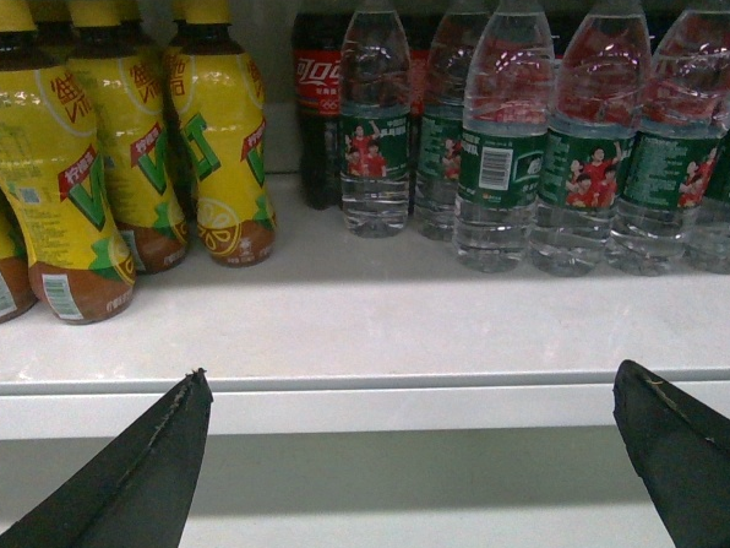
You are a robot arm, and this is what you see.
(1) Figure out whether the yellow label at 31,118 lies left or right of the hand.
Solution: Left, that's it.
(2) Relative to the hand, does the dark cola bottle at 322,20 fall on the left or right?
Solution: Going by the photo, left.
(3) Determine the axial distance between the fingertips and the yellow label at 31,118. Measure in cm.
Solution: 21.3 centimeters or so.
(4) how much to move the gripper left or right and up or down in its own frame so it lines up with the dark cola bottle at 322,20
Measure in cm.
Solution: Shift 4.2 centimeters left and 5.0 centimeters up.
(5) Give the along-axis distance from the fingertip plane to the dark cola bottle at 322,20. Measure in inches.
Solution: Roughly 16.6 inches.
